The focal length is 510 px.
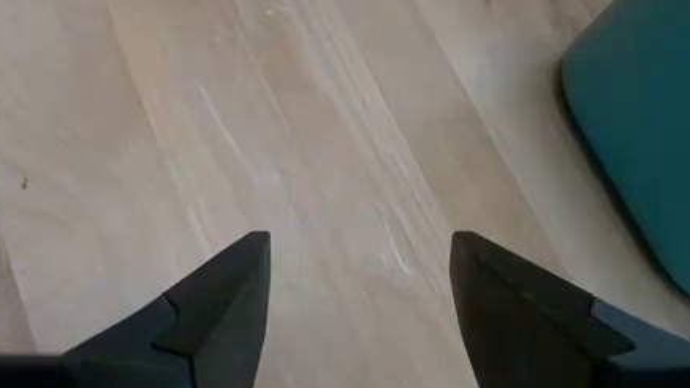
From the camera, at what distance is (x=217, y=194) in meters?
0.159

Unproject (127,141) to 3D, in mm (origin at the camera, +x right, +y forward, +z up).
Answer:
(-65, 151, 16)

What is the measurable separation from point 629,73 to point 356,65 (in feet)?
0.382

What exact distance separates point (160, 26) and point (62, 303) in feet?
0.312

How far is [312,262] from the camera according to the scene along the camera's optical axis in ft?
0.550

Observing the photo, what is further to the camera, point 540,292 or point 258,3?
point 258,3

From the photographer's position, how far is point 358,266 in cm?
17.5

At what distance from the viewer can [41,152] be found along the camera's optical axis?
0.451 ft

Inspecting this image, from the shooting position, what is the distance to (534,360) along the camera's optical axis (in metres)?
0.076

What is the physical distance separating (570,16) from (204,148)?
0.247 metres

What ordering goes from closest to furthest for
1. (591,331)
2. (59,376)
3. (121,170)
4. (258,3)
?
(59,376) < (591,331) < (121,170) < (258,3)

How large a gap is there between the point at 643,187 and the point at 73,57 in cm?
23.2

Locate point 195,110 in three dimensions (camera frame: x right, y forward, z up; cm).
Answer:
(-4.9, 16.5, 2.7)

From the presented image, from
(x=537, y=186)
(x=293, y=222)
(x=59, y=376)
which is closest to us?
(x=59, y=376)

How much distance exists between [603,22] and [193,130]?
19.3 cm

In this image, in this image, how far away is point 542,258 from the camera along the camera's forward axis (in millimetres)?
220

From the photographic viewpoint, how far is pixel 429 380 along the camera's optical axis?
17.3 centimetres

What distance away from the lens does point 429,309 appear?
0.601 ft

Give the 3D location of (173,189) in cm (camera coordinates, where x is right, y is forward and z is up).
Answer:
(-5.2, 15.3, 0.1)

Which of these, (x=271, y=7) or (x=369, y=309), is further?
(x=271, y=7)

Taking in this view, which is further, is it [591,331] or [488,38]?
[488,38]

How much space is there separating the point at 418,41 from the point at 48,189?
0.537 feet

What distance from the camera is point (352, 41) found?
8.34 inches
